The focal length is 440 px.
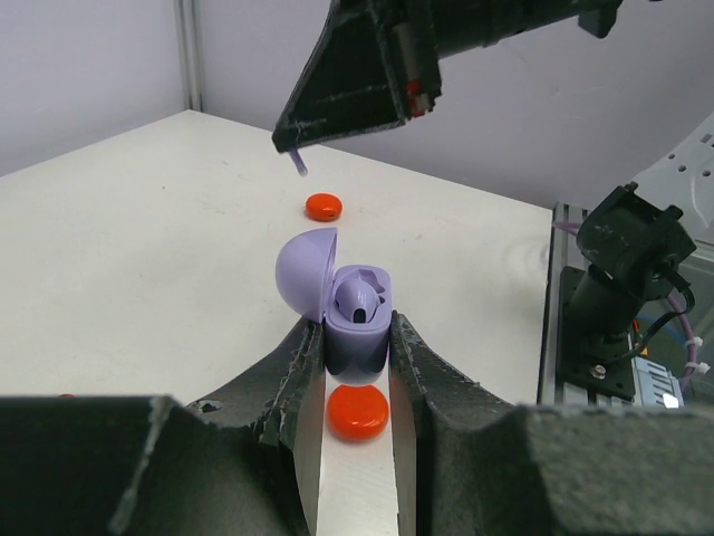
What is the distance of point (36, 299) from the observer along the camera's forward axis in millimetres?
408

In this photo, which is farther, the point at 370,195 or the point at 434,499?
the point at 370,195

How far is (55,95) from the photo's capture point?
62.7 cm

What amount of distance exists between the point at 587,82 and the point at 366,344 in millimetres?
663

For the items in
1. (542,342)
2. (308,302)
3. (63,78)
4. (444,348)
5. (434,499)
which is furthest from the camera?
(63,78)

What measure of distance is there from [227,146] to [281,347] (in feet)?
2.28

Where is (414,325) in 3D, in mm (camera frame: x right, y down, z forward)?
(58, 54, 443)

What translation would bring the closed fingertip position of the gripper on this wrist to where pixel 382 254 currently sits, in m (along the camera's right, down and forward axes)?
(0.030, -0.040, 0.389)

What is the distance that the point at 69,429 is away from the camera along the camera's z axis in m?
0.03

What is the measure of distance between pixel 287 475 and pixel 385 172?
27.14 inches

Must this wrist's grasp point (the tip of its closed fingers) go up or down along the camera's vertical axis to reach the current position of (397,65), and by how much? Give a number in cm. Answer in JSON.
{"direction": "up", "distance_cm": 12.6}

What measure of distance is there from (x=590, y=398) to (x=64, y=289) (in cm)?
51.1

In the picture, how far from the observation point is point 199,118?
2.693ft

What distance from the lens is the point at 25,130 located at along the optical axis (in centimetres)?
60.5

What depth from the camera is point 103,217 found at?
0.53 m

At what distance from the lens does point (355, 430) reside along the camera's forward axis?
1.062 feet

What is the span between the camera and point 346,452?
324mm

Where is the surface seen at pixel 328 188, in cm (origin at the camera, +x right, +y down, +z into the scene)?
(-4.4, -12.7, 66.0)

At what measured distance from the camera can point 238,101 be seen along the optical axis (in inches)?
33.56

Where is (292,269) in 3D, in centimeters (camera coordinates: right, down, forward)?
(-1.9, -0.1, 13.1)

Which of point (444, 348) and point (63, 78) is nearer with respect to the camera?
point (444, 348)

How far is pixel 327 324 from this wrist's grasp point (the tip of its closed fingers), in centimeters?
2.2

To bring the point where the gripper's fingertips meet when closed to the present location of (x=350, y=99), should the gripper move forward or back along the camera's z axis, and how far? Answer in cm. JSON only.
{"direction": "forward", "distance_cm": 9.8}

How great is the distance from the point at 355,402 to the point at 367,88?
22.4 cm

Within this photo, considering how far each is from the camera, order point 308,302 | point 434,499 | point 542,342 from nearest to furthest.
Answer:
point 434,499 → point 308,302 → point 542,342

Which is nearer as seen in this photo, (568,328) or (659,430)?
(659,430)

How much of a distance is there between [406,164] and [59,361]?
605 millimetres
